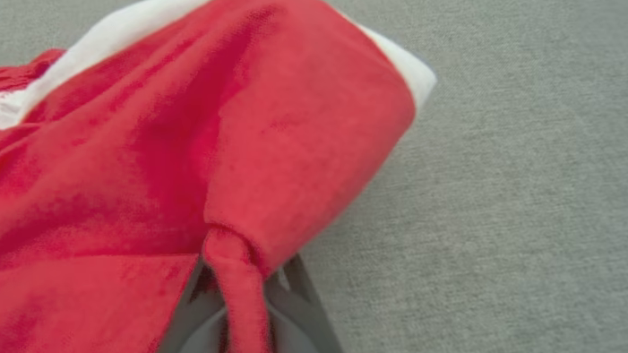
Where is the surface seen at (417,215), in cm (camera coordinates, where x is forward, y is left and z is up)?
(15.5, -3.3, -1.3)

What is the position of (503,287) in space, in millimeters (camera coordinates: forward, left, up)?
(140, -55, -33)

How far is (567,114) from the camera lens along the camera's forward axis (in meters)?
0.189

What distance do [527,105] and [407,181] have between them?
2.52 inches

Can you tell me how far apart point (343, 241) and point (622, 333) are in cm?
7.8

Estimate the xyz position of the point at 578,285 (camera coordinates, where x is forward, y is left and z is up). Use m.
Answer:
(0.142, -0.076, -0.032)

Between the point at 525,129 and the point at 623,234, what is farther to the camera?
the point at 525,129

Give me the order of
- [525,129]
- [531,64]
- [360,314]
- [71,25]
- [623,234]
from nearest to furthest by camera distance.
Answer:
[360,314], [623,234], [525,129], [531,64], [71,25]

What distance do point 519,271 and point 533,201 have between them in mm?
29

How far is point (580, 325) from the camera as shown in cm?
13.4

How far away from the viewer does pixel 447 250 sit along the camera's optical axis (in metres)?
0.147

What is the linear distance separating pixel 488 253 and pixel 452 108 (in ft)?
0.215

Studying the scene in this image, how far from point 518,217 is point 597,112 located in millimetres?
65

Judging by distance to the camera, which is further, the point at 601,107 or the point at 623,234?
the point at 601,107

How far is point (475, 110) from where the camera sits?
0.189 m

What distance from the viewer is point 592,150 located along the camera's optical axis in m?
0.177

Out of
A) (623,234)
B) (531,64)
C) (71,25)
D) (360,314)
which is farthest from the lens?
(71,25)

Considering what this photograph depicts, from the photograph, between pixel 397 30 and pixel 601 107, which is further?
pixel 397 30

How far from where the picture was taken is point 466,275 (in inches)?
5.58

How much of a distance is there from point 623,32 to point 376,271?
174 mm

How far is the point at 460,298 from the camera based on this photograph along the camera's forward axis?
0.137 metres

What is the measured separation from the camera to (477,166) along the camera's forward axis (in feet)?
0.558

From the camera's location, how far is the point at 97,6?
248 mm
